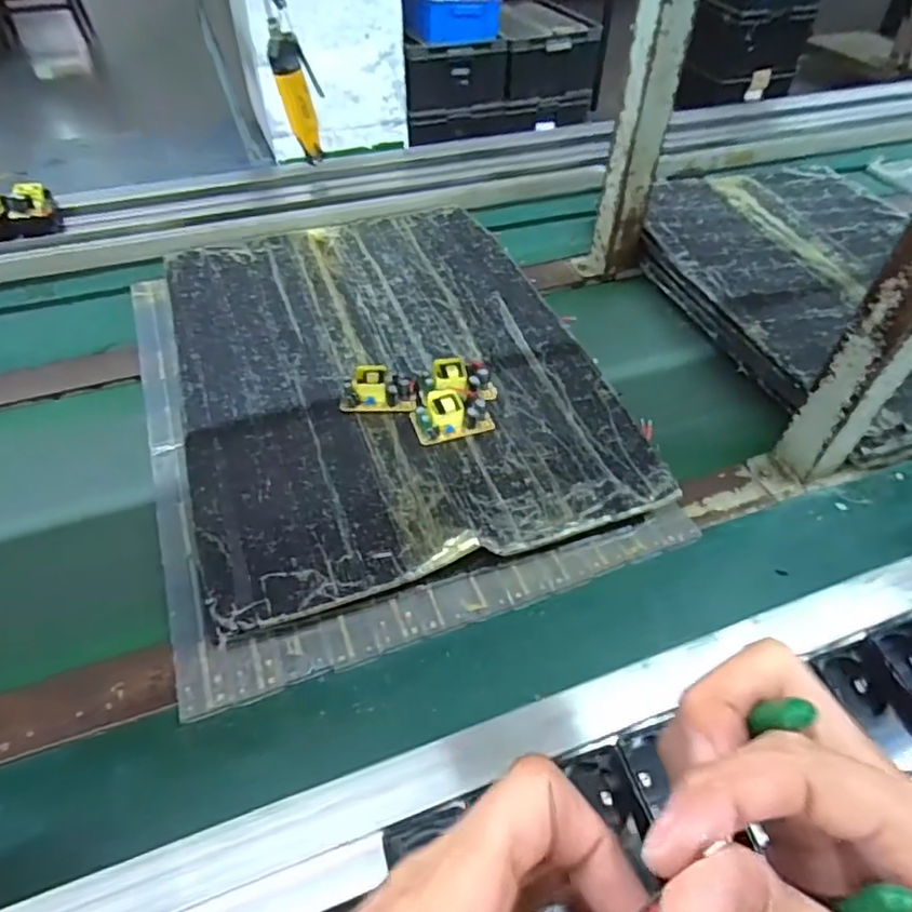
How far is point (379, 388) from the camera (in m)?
0.526
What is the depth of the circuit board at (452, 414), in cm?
52.2
